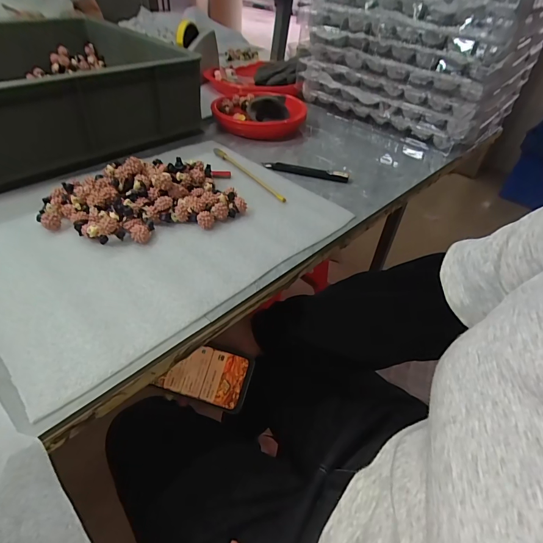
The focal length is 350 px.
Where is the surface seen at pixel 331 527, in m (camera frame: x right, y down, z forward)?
(0.048, 0.204, 0.276)

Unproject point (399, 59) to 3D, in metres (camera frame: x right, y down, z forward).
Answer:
(0.231, -0.381, 0.622)

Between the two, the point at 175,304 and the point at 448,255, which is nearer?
the point at 448,255

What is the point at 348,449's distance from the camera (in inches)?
14.79

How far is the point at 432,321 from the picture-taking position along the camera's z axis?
0.33m

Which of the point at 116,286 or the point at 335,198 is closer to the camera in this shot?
the point at 116,286

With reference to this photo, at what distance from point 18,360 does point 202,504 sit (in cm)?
22.7

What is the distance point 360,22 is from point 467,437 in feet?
2.31

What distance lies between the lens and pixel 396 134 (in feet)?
2.27

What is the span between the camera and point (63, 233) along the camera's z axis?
407 mm

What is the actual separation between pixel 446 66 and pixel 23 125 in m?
0.65

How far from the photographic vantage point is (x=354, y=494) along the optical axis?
28.4 centimetres

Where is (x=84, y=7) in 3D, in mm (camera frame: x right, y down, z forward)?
(-721, -1020, 1332)

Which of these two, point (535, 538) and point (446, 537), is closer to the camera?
point (535, 538)

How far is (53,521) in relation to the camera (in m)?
0.20

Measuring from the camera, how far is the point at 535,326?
0.19m

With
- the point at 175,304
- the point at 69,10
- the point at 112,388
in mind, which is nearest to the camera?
the point at 112,388

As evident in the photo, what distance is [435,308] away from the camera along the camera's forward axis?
33.1cm

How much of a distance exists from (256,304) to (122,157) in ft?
1.25

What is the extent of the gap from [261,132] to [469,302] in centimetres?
48.9

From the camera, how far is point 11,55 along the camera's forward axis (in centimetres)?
70.4

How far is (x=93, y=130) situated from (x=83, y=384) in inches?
16.05

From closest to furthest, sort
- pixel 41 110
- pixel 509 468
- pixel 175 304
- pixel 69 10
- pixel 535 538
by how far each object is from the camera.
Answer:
pixel 535 538 → pixel 509 468 → pixel 175 304 → pixel 41 110 → pixel 69 10
